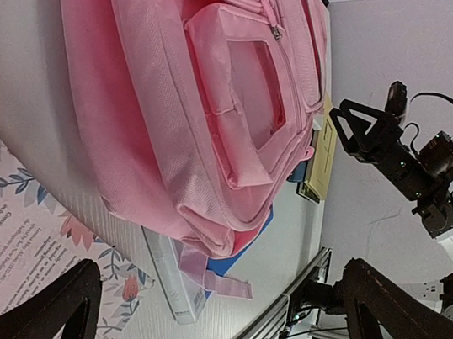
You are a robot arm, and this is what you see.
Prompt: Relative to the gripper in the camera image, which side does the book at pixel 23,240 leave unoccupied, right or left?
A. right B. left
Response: A

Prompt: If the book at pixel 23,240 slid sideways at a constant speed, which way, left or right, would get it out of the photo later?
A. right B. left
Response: A

